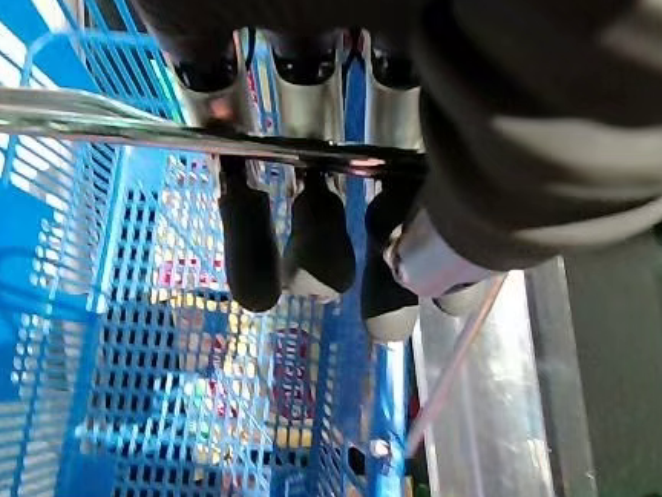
what's the real distance the spot at pixel <170, 318> to the spot at pixel <235, 295>
(A) 6.1 in (B) 12.9 in
B

i need the depth for the spot at pixel <170, 318>
(A) 17.2 in (B) 25.2 in (C) 53.6 in (D) 36.7 in
A

Is the separation between the spot at pixel <140, 462> and the camera under 40 in?
(A) No (B) Yes
B

